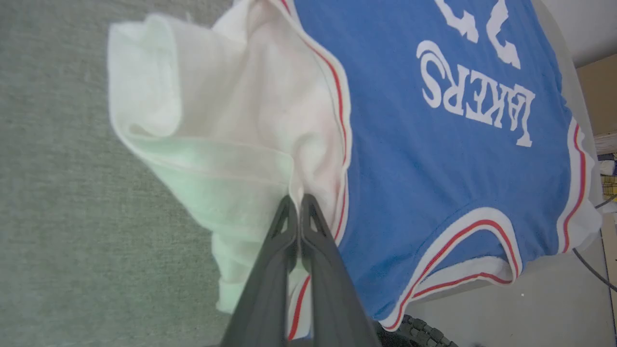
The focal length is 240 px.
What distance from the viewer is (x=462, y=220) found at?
6.72 inches

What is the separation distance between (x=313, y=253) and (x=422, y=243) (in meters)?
0.114

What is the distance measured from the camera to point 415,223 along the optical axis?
0.495 ft

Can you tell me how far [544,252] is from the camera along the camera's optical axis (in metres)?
0.251

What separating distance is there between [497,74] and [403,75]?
0.120 metres

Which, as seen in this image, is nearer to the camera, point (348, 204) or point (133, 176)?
point (133, 176)

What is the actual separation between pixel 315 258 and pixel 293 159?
0.043 m

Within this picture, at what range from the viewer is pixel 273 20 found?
0.099 m

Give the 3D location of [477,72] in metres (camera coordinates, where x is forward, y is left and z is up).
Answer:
(0.181, -0.133, 0.073)

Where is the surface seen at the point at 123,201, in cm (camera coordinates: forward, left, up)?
(8.6, 6.8, -1.3)

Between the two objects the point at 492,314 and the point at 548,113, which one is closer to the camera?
the point at 548,113

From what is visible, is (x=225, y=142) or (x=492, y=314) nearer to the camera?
(x=225, y=142)

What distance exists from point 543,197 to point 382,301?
0.752 ft

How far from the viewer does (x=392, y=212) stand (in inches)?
5.46

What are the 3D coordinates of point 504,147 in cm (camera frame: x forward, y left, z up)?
(19.6, -16.7, 1.6)

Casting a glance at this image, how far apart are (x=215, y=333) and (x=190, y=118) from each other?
96 mm

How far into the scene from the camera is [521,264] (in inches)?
8.76

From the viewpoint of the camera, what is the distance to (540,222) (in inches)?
9.37

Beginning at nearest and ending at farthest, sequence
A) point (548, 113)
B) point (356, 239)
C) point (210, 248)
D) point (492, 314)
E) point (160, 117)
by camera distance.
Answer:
point (160, 117), point (210, 248), point (356, 239), point (548, 113), point (492, 314)

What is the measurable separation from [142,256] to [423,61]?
18.1 centimetres

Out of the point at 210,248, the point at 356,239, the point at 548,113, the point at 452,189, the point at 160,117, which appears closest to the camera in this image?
the point at 160,117

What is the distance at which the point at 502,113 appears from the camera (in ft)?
0.639

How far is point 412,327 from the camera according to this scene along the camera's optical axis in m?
0.401
